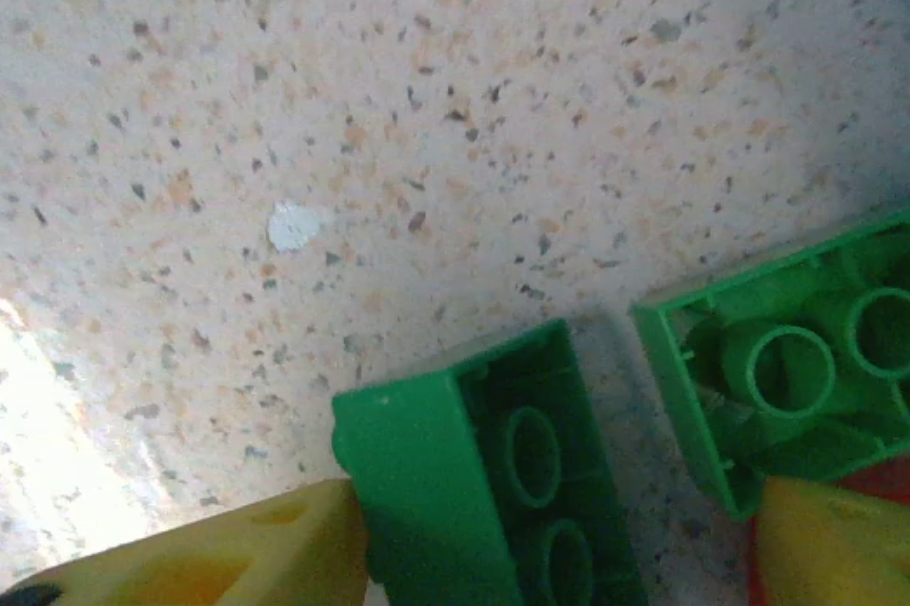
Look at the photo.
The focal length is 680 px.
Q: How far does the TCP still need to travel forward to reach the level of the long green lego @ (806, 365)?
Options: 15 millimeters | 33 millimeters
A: 15 millimeters
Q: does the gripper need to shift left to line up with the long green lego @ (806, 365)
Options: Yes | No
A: No
